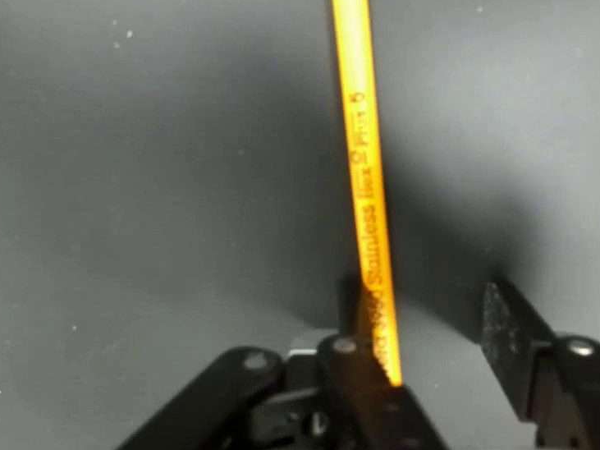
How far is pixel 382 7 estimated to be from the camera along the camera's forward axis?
0.480 feet

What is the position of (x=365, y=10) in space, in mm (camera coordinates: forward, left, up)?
(145, -16, 51)

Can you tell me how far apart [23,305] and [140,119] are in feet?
0.22

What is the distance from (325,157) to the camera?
158 millimetres

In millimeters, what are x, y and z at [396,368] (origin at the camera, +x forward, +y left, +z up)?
(175, -29, -42)

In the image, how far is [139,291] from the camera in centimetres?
17.3

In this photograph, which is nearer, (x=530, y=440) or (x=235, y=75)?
(x=235, y=75)

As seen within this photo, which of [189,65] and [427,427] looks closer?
[427,427]

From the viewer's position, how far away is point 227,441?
10.2 cm

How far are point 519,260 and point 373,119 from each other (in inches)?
2.29

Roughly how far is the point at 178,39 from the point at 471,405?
0.439ft

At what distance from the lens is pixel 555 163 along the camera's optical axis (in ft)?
0.52

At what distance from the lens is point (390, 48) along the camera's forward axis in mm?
149

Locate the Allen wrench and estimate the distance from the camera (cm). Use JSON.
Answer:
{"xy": [364, 140], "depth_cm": 15.2}

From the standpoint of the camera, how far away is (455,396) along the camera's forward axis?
0.18 m

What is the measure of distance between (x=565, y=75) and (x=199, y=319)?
11.8 centimetres

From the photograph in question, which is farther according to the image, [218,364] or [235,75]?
[235,75]

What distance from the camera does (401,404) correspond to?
9.7 centimetres
